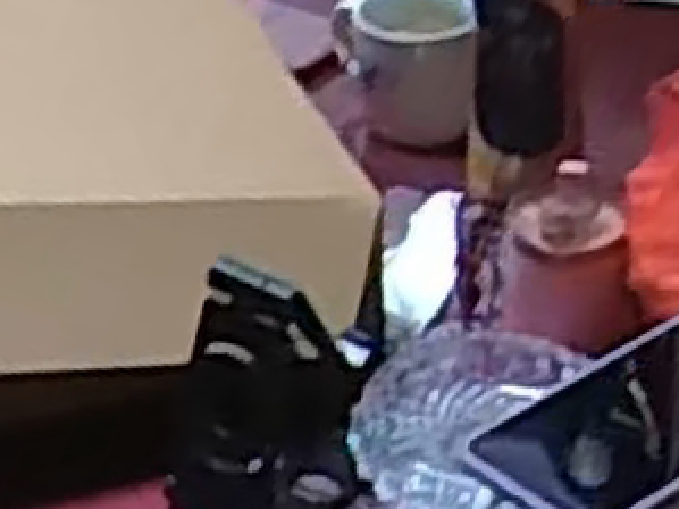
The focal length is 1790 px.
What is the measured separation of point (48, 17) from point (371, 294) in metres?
0.328

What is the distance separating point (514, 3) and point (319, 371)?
0.233 m

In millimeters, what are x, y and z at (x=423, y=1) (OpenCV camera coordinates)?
(51, -155, 1117)

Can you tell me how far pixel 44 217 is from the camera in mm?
842

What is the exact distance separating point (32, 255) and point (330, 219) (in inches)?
6.06

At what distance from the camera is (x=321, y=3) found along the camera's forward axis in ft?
4.167

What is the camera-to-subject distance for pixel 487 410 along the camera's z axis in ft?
2.890

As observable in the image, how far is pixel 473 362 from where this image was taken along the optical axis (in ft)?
2.935

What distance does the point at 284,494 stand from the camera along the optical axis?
85.0 cm

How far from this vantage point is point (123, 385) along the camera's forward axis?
84.9 centimetres

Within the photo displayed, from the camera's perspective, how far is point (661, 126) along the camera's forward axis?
3.003 feet

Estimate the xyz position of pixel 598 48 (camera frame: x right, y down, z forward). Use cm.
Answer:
(15.5, -12.4, 111.5)

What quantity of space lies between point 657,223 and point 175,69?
0.381 m

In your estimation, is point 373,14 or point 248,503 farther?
point 373,14

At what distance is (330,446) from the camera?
0.901 meters

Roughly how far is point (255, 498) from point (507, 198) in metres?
0.257

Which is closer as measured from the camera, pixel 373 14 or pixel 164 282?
pixel 164 282

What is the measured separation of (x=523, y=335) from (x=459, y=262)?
0.110 metres

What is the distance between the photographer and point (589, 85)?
1113mm

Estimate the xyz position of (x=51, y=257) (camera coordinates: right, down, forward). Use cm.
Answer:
(-13.6, 0.1, 83.7)
